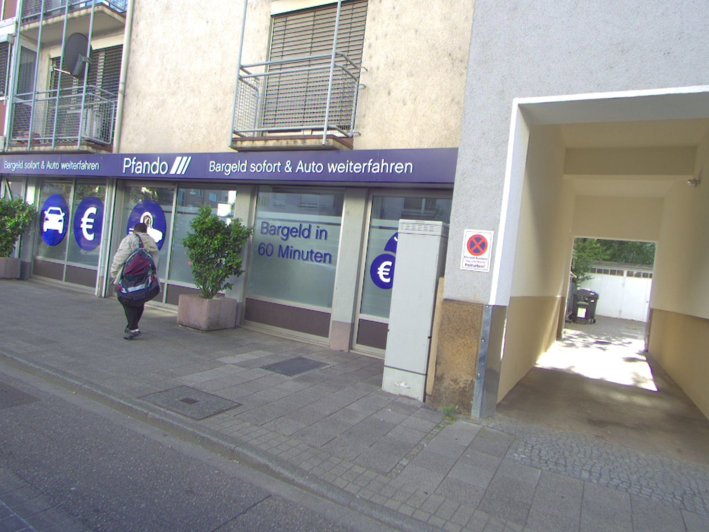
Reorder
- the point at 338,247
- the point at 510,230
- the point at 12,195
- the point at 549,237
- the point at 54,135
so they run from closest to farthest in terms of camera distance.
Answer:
the point at 510,230, the point at 338,247, the point at 549,237, the point at 54,135, the point at 12,195

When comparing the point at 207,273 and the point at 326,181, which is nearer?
the point at 326,181

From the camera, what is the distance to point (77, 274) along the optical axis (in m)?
10.3

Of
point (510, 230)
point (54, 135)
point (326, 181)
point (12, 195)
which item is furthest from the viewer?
point (12, 195)

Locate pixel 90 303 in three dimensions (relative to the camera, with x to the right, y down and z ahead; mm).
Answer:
(-5220, 712, 8979)

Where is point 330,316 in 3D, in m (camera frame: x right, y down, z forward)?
(-0.38, 0.76, 7.13)

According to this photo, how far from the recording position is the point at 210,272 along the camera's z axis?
737 cm

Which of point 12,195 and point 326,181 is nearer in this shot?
point 326,181

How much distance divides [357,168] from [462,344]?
2.98 meters

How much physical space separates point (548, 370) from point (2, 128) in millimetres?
13231

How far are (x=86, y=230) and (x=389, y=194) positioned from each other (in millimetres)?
7523

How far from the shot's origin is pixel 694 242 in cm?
766

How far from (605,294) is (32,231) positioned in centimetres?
2739

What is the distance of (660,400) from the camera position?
6.45 m

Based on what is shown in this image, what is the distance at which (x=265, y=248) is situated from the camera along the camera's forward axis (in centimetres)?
808

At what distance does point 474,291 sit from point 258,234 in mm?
4665

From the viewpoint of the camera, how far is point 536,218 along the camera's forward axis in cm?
639

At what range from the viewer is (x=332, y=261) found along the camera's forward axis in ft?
23.7

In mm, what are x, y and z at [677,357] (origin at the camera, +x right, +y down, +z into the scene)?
(5998, 1642, 8351)

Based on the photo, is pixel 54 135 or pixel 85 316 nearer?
pixel 85 316

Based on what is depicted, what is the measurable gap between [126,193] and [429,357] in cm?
788

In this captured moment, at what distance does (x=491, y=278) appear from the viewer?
4.54 m

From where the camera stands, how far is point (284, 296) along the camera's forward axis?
25.1ft
